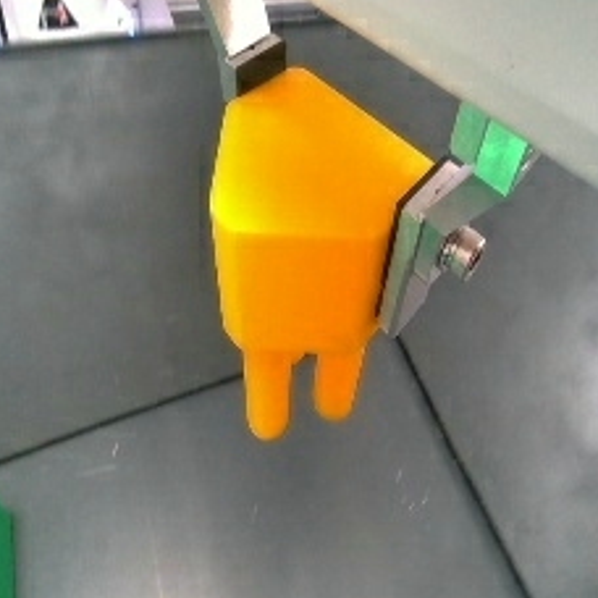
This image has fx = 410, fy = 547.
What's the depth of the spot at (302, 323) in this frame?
13.7 centimeters

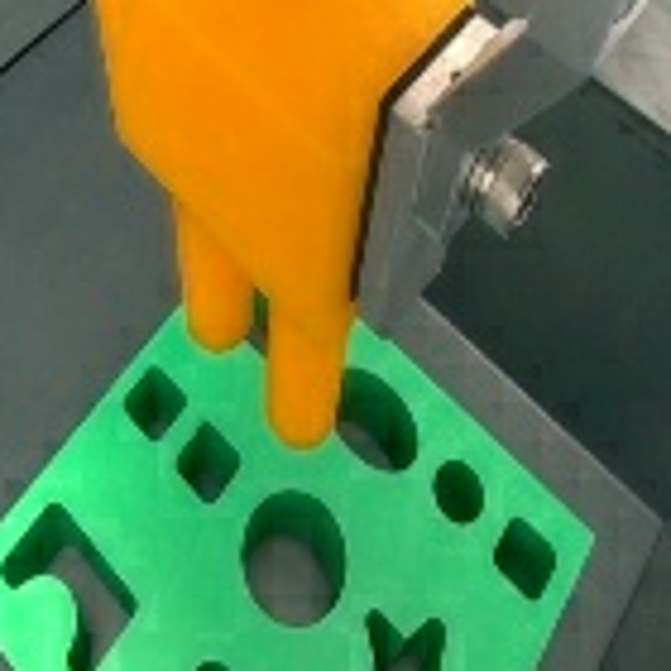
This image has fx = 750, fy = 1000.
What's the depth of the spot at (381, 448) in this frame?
46.4 centimeters

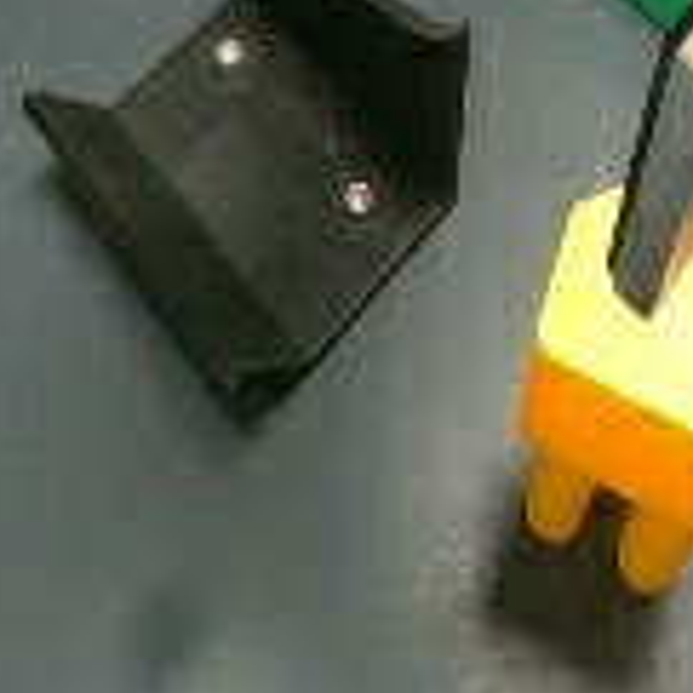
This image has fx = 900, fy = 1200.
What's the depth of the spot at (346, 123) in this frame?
34.8 centimeters

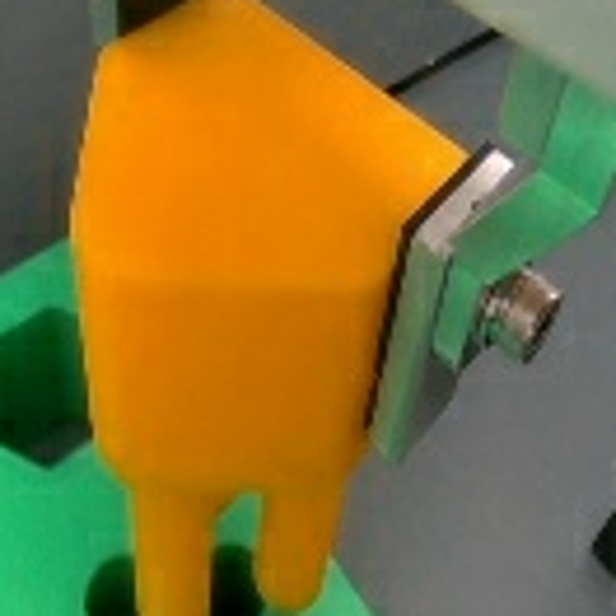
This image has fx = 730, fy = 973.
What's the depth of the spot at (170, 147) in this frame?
12.5 centimeters

